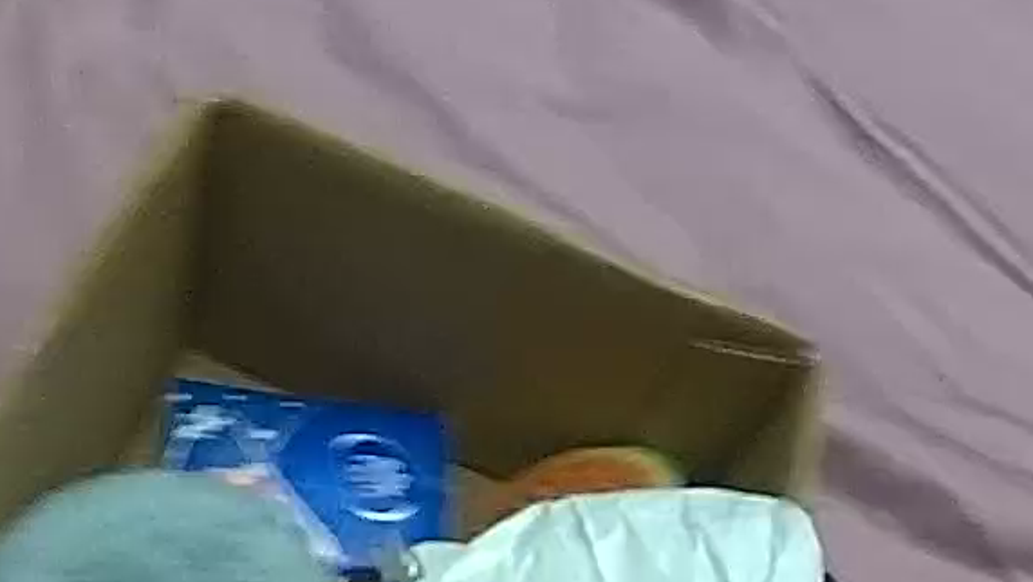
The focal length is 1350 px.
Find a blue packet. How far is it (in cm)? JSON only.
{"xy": [365, 476], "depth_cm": 31.5}
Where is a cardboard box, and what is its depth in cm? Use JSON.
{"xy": [275, 255], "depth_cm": 31.6}
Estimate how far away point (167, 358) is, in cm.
32.4
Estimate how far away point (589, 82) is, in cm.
46.4
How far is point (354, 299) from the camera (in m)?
0.318
